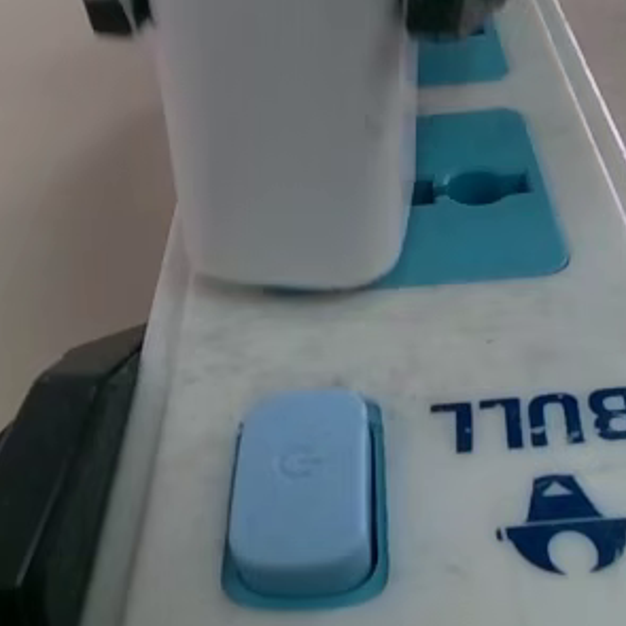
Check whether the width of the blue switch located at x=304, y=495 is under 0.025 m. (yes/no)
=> Yes.
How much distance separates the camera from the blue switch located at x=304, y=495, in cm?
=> About 6.5 cm.
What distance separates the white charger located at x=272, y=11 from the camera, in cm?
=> About 6.8 cm.
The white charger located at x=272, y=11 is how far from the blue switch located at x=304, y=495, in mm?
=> About 39 mm.
